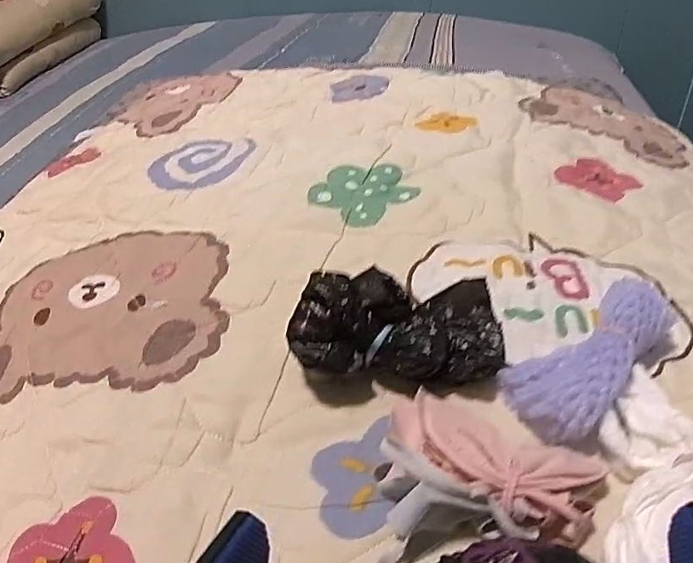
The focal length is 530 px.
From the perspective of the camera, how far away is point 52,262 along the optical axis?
1.395 feet

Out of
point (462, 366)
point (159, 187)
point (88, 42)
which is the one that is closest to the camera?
point (462, 366)

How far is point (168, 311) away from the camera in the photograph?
36.0 cm

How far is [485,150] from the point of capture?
0.508 meters

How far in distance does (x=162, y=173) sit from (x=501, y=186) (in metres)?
0.344

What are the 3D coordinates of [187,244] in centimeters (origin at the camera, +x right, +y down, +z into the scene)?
(-13.3, -3.3, 42.2)

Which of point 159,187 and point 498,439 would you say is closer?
point 498,439

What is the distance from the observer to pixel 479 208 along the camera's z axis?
43.0 centimetres

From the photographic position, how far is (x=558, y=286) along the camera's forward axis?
13.59 inches

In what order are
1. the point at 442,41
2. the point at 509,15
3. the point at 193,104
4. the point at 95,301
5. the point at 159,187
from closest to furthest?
the point at 95,301 → the point at 159,187 → the point at 193,104 → the point at 442,41 → the point at 509,15

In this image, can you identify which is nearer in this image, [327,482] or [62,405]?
[327,482]

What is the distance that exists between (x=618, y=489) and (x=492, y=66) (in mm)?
908

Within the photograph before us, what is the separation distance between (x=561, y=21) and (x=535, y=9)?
0.090 meters

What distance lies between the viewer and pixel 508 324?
12.56 inches

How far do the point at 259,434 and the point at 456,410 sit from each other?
0.354 feet

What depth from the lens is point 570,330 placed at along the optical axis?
1.022 ft

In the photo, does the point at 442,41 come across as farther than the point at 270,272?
Yes

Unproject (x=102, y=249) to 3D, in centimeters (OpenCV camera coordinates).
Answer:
(-21.9, -3.5, 43.1)

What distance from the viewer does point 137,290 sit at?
38.2cm

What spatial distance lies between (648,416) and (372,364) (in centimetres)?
15.4

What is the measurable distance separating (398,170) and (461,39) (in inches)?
33.54

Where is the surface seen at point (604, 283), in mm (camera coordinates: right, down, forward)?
(184, -3, 344)

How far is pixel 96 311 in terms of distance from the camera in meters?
0.368
